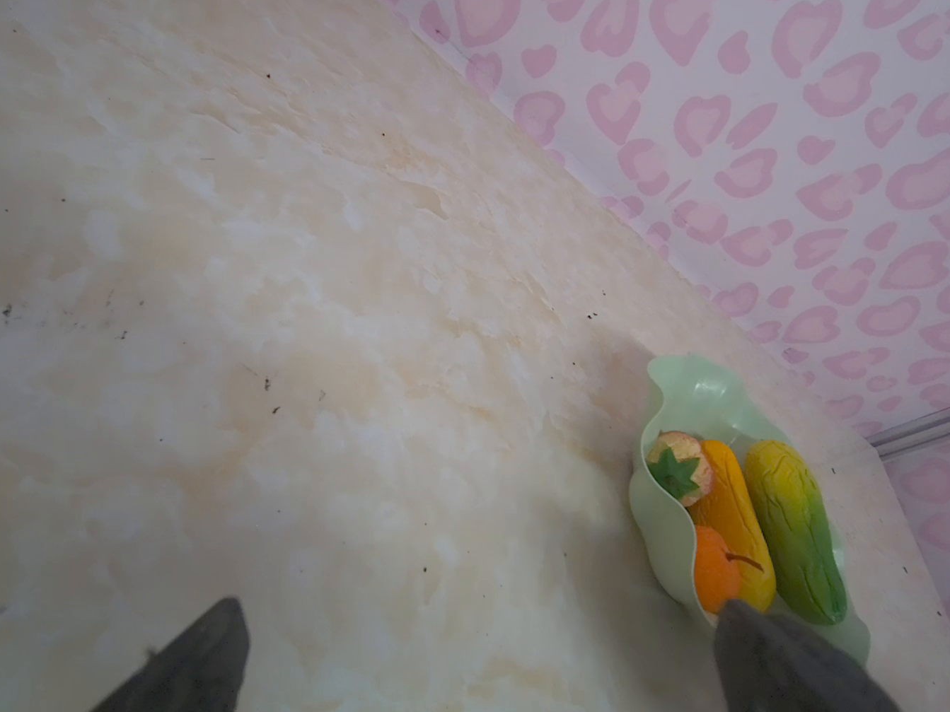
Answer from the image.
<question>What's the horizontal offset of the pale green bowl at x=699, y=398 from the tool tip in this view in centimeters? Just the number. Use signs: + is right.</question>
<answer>+18.7</answer>
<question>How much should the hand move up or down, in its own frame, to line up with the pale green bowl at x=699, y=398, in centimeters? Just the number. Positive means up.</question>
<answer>-11.8</answer>
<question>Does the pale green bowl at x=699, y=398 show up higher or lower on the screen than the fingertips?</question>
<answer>higher</answer>
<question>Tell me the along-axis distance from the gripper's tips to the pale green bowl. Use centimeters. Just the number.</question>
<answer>27.2</answer>
